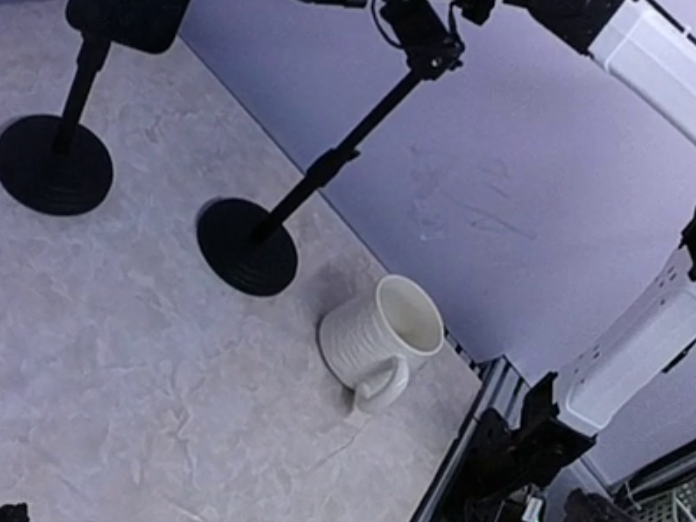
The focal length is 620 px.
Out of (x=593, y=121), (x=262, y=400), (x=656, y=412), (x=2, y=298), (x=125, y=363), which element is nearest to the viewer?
(x=2, y=298)

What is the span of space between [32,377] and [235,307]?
21.5 centimetres

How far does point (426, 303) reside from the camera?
0.631 metres

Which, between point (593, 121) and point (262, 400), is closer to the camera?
point (262, 400)

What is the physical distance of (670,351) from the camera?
487mm

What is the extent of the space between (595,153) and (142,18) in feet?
1.804

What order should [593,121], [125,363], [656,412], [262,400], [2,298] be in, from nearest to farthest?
[2,298], [125,363], [262,400], [593,121], [656,412]

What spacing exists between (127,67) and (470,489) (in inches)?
24.10

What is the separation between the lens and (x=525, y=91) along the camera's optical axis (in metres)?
0.705

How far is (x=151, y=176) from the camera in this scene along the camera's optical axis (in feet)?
1.958

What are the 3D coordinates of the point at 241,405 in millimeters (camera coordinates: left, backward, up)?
(89, -511, -123)

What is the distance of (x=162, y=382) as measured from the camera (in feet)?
1.545

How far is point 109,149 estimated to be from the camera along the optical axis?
1.892 ft

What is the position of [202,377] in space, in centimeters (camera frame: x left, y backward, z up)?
(12.0, -50.1, -9.8)

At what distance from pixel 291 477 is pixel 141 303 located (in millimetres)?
194

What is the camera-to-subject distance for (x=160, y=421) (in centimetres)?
45.0

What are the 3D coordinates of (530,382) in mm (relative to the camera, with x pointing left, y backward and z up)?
(-259, -843, -172)

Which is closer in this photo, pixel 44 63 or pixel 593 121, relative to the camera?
pixel 44 63

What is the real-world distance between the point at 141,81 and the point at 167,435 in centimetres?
42.4

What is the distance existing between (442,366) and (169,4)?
0.531m

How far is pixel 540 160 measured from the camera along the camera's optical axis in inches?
28.71

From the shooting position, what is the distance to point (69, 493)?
1.208 ft

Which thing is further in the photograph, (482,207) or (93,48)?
(482,207)
